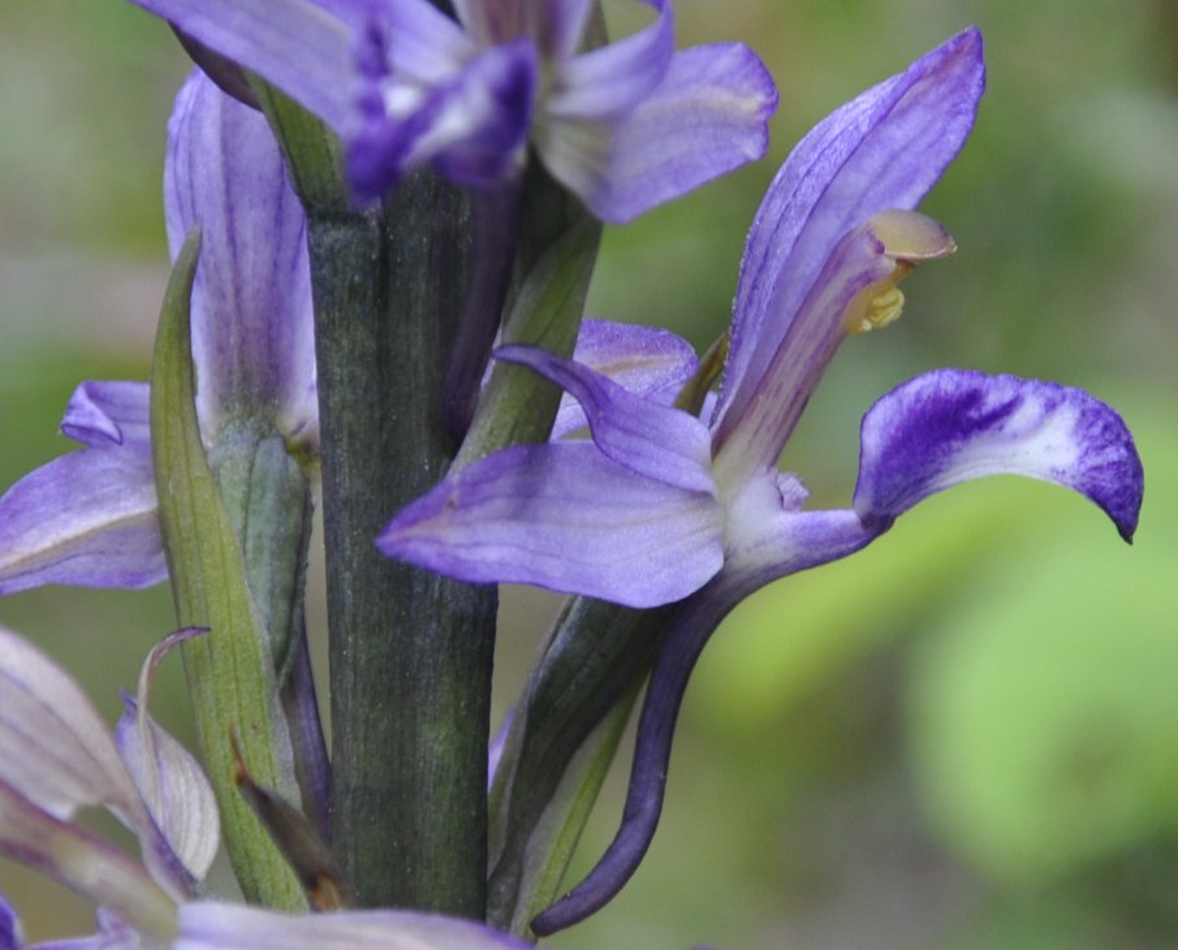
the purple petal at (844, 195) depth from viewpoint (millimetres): 138
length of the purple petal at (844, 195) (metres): 0.023
